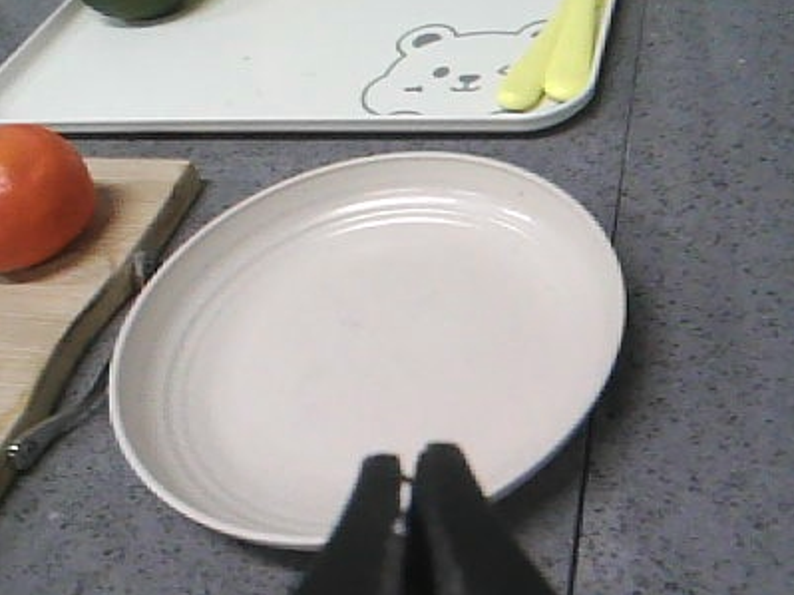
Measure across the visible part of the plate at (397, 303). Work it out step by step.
True span: about 19.2 cm
Edges: (112, 416), (619, 271)
Span in the image = sqrt((619 - 112)^2 + (416 - 271)^2) = 527 px
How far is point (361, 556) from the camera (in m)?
0.088
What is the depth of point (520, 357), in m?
0.365
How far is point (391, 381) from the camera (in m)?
0.372
